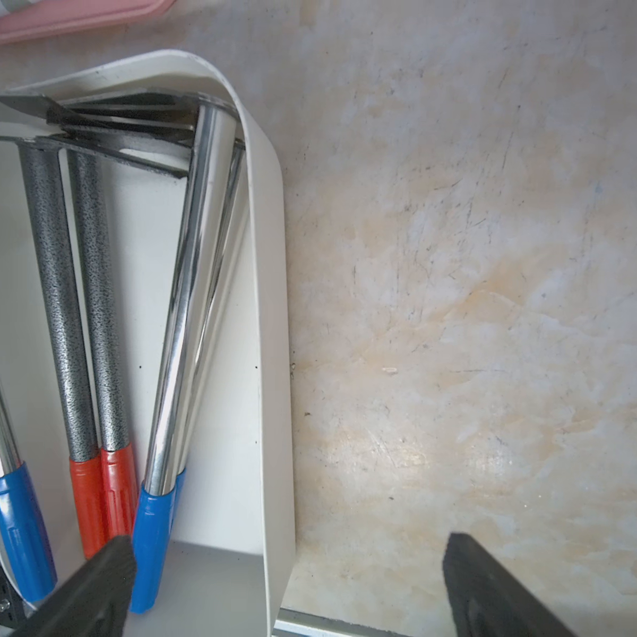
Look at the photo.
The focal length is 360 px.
Q: Relative to my fingertips, how far to the side is the pink tray seen at <20, 29>? Answer in cm. Format: JSON Count right as positive.
A: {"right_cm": -22.8}
Q: For pointing straight at the pink tray seen at <20, 29>, is the needed shift up or down in the camera frame? Format: JSON
A: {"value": "up"}
Q: From the camera, how far is the pink tray seen at <20, 29>? Answer in cm. Format: JSON
A: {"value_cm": 29.4}
